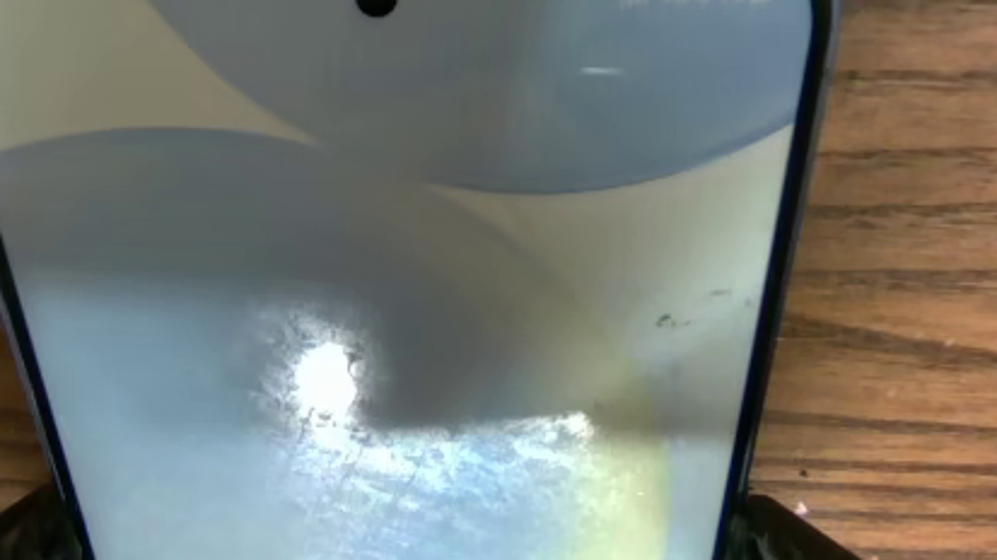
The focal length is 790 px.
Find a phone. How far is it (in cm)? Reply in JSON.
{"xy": [385, 162], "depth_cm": 6.9}
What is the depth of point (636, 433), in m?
0.081
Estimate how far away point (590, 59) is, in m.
0.065
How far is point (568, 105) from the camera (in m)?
0.066
